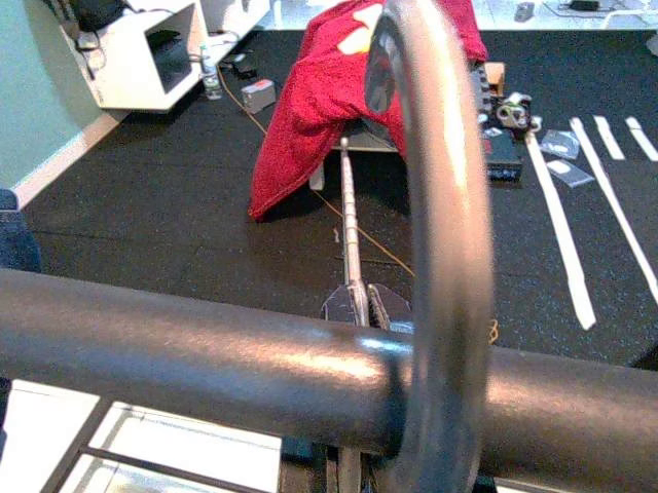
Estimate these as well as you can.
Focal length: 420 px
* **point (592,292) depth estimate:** 111.6cm.
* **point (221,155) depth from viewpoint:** 169.5cm.
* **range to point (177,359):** 7.3cm.
